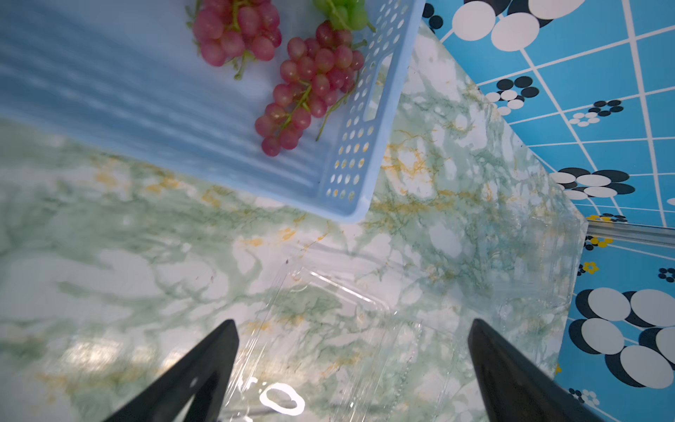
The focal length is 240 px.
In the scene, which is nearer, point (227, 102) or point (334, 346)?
point (227, 102)

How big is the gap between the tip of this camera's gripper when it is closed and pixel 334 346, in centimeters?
23.0

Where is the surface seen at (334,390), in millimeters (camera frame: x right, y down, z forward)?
(-19, 224, 294)

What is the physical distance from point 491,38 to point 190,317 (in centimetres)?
49.5

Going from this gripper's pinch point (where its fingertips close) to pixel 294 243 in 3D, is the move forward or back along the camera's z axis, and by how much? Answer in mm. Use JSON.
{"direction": "forward", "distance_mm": 164}

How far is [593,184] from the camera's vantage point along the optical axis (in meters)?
0.562

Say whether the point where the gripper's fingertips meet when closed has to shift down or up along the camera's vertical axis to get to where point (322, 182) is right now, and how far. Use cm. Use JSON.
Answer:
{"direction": "up", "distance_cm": 6.8}

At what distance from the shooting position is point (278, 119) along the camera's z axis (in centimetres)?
22.6

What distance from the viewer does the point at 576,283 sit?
712 mm

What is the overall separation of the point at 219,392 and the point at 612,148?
0.668 m

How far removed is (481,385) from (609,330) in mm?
880

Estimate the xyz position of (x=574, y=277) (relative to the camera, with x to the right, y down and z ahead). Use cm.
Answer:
(62.3, 20.6, 65.3)

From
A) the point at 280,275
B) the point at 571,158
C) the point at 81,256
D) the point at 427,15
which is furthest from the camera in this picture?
the point at 571,158

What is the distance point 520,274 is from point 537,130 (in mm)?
281

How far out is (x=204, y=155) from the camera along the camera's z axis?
0.699ft

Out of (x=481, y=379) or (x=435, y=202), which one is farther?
(x=435, y=202)

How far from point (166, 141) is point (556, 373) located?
1017 mm

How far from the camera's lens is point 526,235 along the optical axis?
0.509 metres

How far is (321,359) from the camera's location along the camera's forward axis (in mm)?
283

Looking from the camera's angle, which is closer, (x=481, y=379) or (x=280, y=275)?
(x=481, y=379)

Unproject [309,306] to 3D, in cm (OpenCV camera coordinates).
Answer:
(-4.5, 11.6, 27.2)

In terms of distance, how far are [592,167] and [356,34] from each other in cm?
58.3

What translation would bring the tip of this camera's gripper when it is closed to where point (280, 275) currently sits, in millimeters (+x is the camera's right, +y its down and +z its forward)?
(-74, 27, 159)

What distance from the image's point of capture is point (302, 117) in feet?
0.736

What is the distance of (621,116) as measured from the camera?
38.0 centimetres

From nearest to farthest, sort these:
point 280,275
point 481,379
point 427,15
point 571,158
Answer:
point 481,379, point 280,275, point 427,15, point 571,158

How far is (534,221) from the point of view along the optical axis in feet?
1.719
